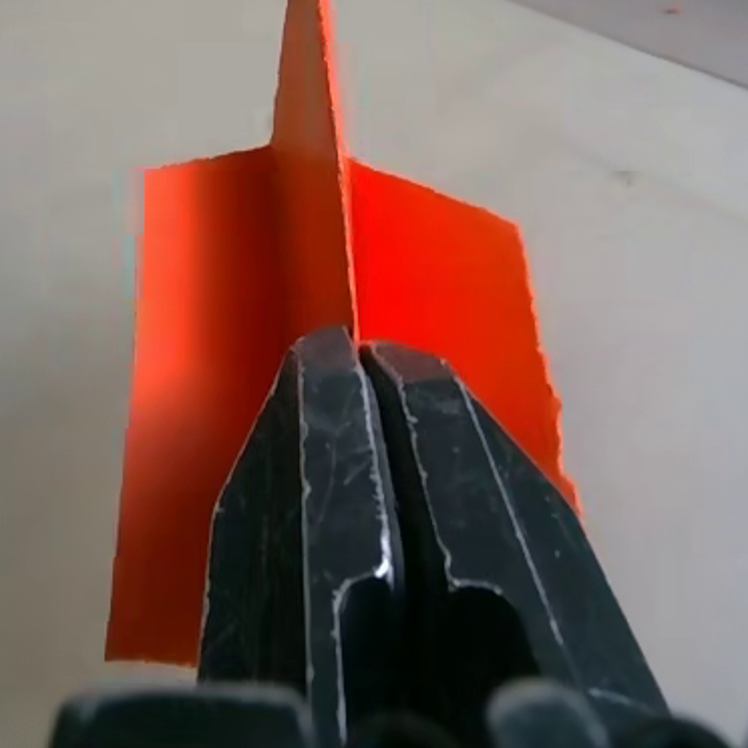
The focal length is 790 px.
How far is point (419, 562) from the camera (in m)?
0.061
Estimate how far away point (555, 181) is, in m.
0.220
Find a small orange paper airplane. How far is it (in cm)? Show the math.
Pixel: (276, 242)
Edges: (138, 276), (533, 308)
Size in the image = sqrt((533 - 138)**2 + (308 - 276)**2) = 396 px
True size ~ 7.2 cm
Distance from the camera = focal length * true size / size in the image = 790 * 7.2 / 396 = 14.4 cm
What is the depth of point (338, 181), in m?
0.115
